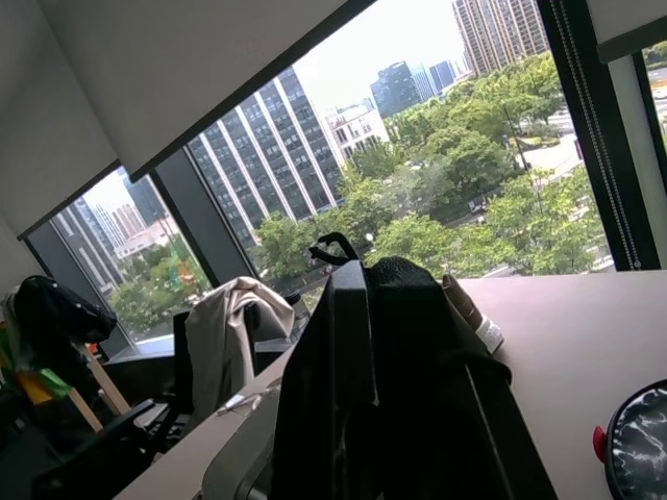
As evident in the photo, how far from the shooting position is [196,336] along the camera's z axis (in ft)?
3.504

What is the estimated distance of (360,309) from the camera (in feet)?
0.221

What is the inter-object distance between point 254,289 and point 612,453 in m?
0.848

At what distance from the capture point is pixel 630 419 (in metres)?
0.324

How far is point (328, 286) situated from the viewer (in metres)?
0.077

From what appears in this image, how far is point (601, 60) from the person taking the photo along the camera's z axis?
0.569m

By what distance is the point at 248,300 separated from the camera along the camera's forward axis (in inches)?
39.98

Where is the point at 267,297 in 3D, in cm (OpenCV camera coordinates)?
(-15.4, 11.1, 109.7)

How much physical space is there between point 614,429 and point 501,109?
74.5 centimetres

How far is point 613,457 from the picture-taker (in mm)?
302

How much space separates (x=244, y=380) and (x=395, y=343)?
1.016 m

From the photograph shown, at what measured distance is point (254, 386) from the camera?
0.778 meters

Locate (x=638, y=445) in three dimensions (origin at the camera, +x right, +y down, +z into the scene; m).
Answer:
(0.226, 0.137, 0.304)

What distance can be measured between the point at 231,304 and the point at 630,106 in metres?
0.844

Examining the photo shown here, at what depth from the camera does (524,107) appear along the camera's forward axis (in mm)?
868

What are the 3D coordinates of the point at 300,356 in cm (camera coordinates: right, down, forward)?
(-0.4, 1.6, 6.7)
